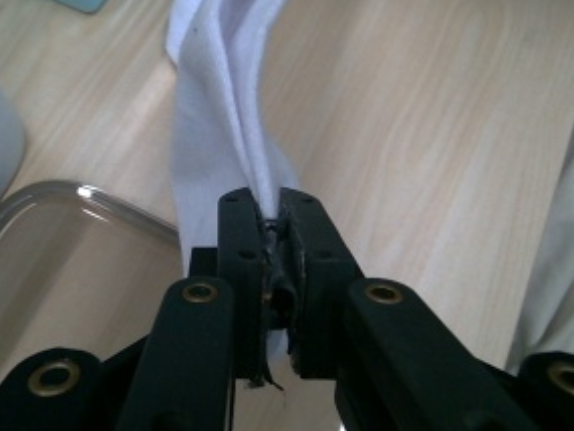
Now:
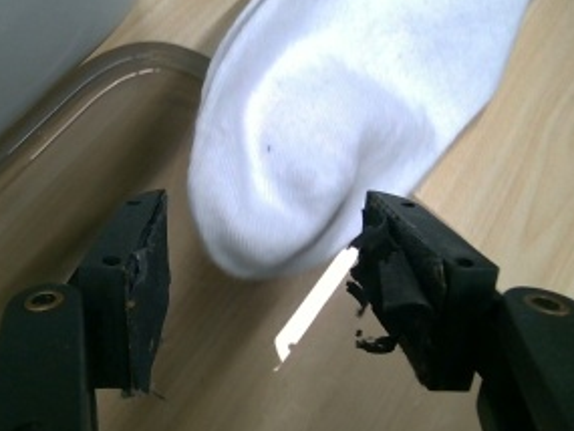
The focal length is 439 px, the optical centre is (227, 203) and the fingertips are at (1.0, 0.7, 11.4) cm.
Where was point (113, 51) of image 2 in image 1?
[16, 193]
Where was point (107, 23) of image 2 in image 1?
[1, 179]
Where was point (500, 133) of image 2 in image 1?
[339, 167]
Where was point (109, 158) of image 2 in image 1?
[21, 274]
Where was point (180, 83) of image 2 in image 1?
[63, 206]
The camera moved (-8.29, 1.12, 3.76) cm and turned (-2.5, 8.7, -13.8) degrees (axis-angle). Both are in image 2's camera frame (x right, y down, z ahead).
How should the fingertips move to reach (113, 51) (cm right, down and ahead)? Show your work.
In image 1: (16, 193)
Lens distortion: small
Without the rotation = (16, 193) rotated by (2.5, -8.7, 13.8) degrees = (-62, 109)
Shift in x = -62 − 113 = -175 px
Pixels from centre = -62 − 227 = -289 px
Depth = (focal length × move right − pixels from centre × move ahead) / shift = (439 × (-8.29) − (-289) × 3.76) / (-175) = (-3639.31 − (-1086.64)) / (-175) = -2552.67 / (-175) = 14.6 cm
Right of the camera = (x − centre x) × depth / focal length = (113 − 227) × 14.6 / 439 = -3.8 cm
Down from the camera = (y − centre y) × depth / focal length = (51 − 203) × 14.6 / 439 = -5.1 cm
From the fingertips = (right, down, depth) − fingertips = (-3.8, -5.1, 14.6) − (1.0, 0.7, 11.4) = (-4.8, -5.8, 3.2) cm
Would closing now pinch that exact spot? no
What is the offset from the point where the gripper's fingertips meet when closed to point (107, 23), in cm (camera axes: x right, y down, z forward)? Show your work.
In image 1: (1, 179)
Lens distortion: small
Without the rotation = (1, 179) rotated by (2.5, -8.7, 13.8) degrees = (-76, 89)
Shift in x = -76 − 107 = -183 px
Pixels from centre = -76 − 227 = -303 px
Depth = (focal length × move right − pixels from centre × move ahead) / shift = (439 × (-8.29) − (-303) × 3.76) / (-183) = (-3639.31 − (-1139.28)) / (-183) = -2500.03 / (-183) = 13.7 cm
Right of the camera = (x − centre x) × depth / focal length = (107 − 227) × 13.7 / 439 = -3.7 cm
Down from the camera = (y − centre y) × depth / focal length = (23 − 203) × 13.7 / 439 = -5.6 cm
From the fingertips = (right, down, depth) − fingertips = (-3.7, -5.6, 13.7) − (1.0, 0.7, 11.4) = (-4.7, -6.3, 2.3) cm
Would closing now pinch that exact spot? no
